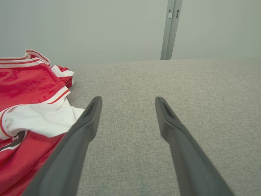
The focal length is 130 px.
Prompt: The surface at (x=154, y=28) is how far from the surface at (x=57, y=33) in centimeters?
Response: 45.1 centimetres

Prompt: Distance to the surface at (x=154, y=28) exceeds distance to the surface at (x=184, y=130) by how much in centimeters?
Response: 57.0 centimetres

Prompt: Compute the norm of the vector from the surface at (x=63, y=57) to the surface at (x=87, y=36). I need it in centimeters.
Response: 16.3 centimetres

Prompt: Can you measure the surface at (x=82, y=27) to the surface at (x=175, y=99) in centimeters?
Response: 53.0 centimetres

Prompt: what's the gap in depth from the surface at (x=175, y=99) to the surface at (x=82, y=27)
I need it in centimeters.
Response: 29.8 centimetres

